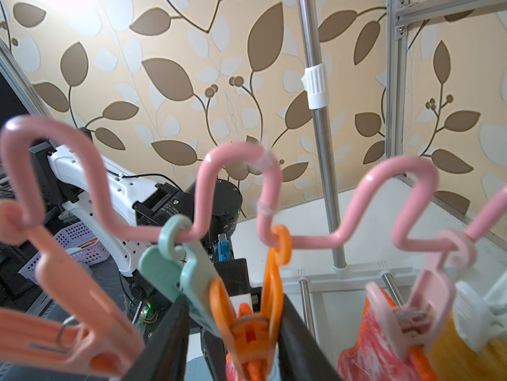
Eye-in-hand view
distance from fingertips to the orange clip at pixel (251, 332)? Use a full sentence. Distance from the claw tips to the orange clip at pixel (251, 332) is estimated at 0.5 in.
